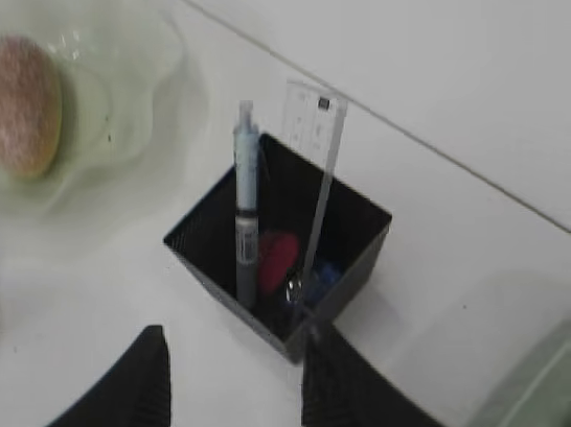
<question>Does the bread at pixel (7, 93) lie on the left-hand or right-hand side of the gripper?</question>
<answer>left</answer>
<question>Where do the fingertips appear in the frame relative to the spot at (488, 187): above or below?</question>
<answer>below</answer>
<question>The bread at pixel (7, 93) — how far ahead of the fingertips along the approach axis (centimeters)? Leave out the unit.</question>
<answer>23.9</answer>
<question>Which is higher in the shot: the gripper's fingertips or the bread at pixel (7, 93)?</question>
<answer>the bread at pixel (7, 93)</answer>
